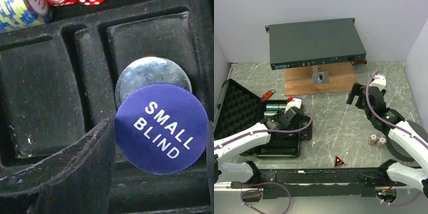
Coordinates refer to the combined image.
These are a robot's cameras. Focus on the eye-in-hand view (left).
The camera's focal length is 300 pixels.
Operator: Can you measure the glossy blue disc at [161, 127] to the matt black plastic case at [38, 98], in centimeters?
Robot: I get 14.3 centimeters.
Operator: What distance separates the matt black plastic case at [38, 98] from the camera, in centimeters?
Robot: I'd say 26.3 centimeters.
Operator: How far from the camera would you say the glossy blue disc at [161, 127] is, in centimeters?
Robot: Looks like 14.7 centimeters.
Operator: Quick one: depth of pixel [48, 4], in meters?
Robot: It's about 0.236 meters away.
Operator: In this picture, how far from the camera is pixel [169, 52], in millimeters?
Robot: The depth is 219 millimeters.
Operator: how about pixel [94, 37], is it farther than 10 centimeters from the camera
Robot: Yep
